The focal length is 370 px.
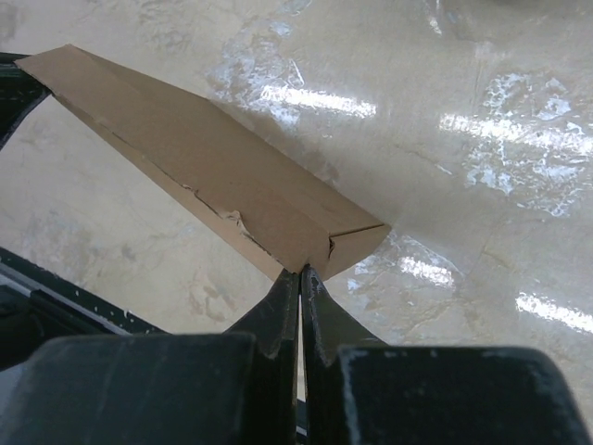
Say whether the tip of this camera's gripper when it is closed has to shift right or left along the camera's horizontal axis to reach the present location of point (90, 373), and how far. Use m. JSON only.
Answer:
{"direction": "left", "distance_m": 0.017}

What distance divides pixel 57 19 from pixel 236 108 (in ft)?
0.868

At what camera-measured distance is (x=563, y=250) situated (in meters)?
0.228

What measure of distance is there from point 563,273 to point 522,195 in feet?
0.183

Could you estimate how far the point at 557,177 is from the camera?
0.737 ft

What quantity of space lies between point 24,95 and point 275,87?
0.558ft

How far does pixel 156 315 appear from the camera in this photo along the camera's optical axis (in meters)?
0.399

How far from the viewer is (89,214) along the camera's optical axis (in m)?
0.424

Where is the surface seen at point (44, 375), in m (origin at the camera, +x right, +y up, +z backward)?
(-0.023, -0.013, -0.031)

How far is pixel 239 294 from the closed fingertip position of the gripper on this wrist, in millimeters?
209

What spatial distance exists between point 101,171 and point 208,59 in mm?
185

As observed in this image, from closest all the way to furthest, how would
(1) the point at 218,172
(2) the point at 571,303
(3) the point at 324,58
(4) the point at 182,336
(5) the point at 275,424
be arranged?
1. (4) the point at 182,336
2. (5) the point at 275,424
3. (1) the point at 218,172
4. (2) the point at 571,303
5. (3) the point at 324,58

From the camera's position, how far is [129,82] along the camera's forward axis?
213 millimetres

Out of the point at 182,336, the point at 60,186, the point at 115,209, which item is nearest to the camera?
the point at 182,336

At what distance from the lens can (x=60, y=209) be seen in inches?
17.62

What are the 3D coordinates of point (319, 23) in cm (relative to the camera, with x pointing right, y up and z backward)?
(1.2, 15.6, -27.6)

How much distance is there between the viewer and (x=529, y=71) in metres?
0.223

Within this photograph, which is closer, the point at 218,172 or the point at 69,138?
the point at 218,172

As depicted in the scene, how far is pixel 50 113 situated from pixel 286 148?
0.324 m

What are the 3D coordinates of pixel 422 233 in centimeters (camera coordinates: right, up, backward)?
(8.6, -0.4, -26.5)

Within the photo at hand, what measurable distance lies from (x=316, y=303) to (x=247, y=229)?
0.070 m

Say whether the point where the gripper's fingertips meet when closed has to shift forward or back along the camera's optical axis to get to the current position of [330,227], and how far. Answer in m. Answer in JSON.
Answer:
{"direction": "forward", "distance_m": 0.029}

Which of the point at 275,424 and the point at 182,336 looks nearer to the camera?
the point at 182,336

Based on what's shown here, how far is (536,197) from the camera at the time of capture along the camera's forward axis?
23.1 cm

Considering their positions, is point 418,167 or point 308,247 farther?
point 418,167

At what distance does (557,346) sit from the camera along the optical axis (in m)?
0.237

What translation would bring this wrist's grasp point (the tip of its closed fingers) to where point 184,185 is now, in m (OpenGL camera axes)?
(-0.054, 0.038, -0.020)
